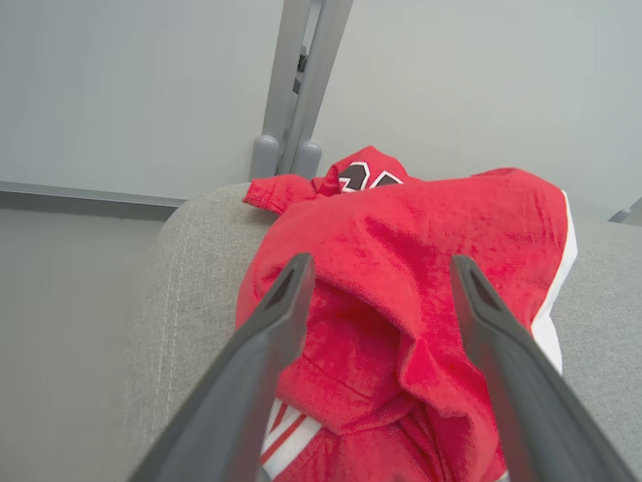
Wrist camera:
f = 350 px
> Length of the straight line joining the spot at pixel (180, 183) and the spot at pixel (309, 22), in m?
0.339 m.
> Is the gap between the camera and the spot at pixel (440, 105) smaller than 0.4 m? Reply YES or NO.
NO.
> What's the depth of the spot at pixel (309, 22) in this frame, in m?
0.484 m.
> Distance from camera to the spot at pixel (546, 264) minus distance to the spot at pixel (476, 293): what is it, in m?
0.076 m.
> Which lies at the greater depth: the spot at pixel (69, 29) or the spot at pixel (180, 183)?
The spot at pixel (180, 183).
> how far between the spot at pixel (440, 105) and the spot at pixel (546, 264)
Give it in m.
0.488 m.
